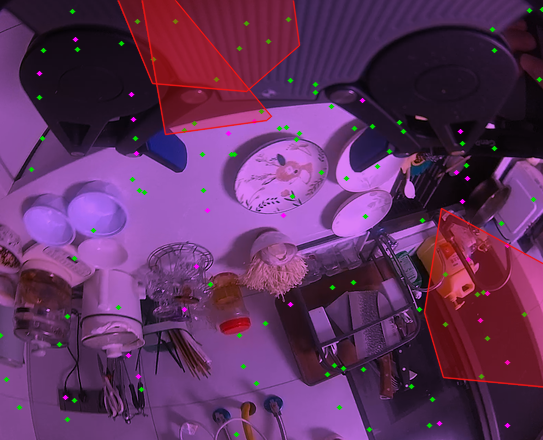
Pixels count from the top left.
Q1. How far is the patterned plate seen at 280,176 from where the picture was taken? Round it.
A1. 50 cm.

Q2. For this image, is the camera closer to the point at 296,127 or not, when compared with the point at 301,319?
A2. Yes.

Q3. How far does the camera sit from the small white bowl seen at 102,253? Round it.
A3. The small white bowl seen at 102,253 sits about 49 cm away.

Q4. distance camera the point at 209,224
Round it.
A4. 56 cm.

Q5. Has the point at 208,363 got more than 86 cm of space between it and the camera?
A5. No.

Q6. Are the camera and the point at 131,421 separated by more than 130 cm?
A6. No.

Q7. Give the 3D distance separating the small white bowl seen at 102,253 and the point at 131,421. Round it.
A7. Roughly 57 cm in a straight line.

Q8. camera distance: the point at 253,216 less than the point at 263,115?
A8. No.

